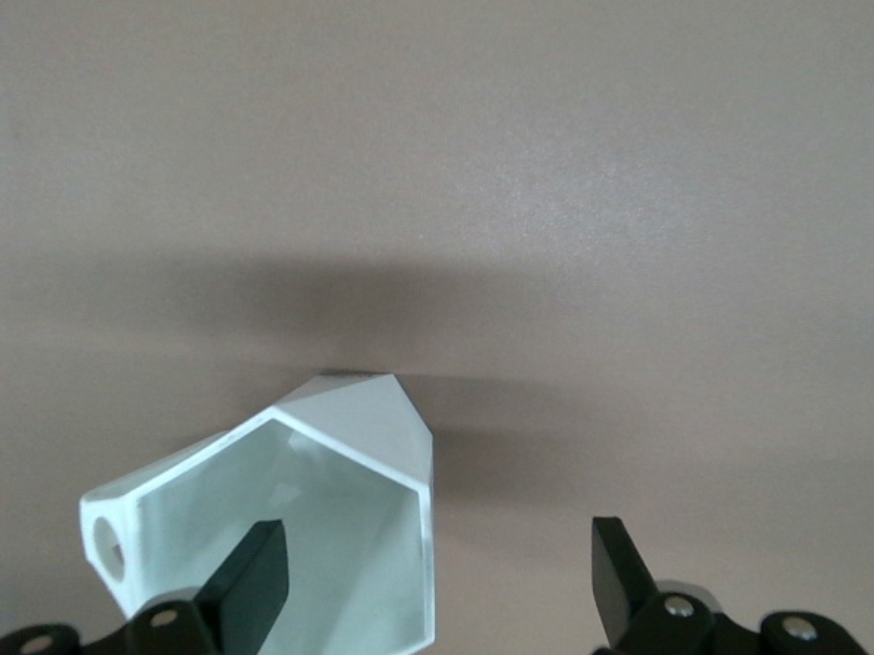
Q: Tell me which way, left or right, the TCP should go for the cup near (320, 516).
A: Left.
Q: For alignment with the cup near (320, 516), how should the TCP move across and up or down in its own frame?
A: 5.3 centimetres to the left and 2.6 centimetres down.
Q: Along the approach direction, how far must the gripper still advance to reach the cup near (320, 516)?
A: Approx. 6.8 centimetres.
